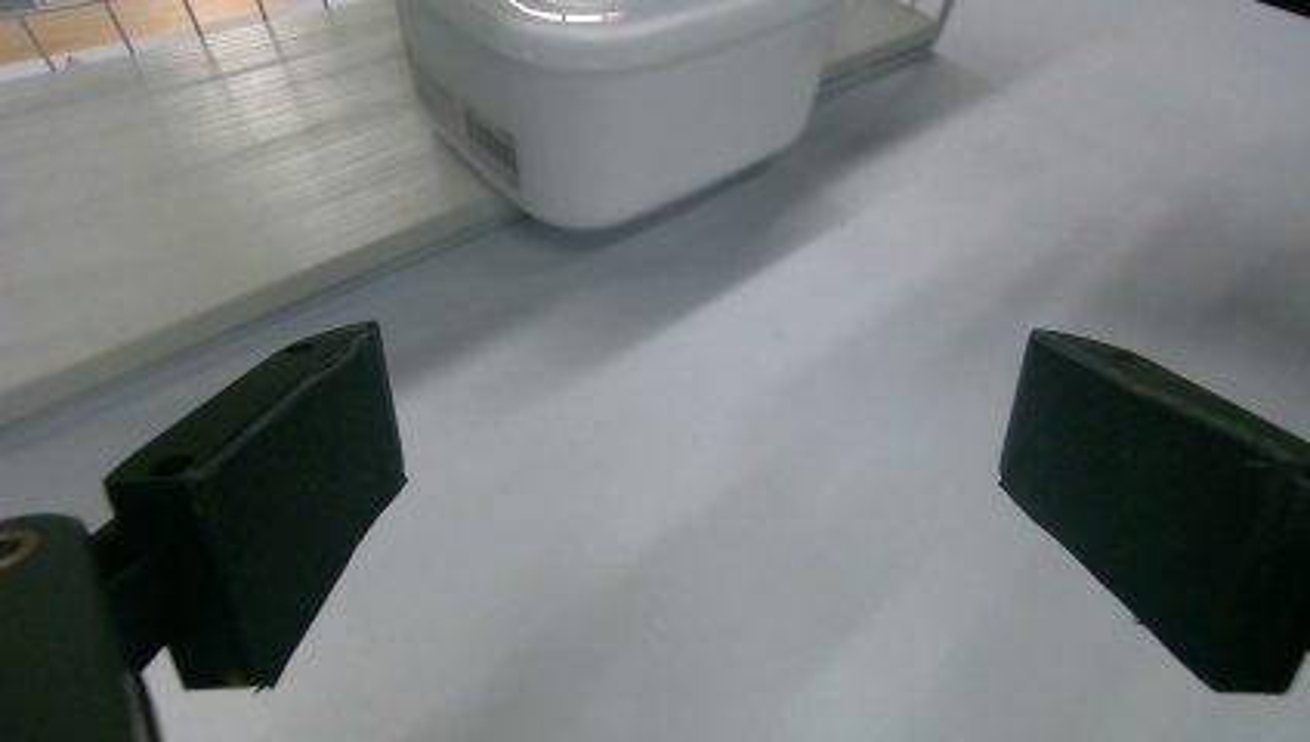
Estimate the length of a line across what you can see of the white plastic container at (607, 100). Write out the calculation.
Actual size ≈ 11.8 cm
Edges: (437, 114), (807, 114)
Size in the image = 807 - 437 = 370 px
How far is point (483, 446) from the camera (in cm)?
17.4
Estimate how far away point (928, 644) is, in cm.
15.0
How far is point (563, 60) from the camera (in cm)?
15.3
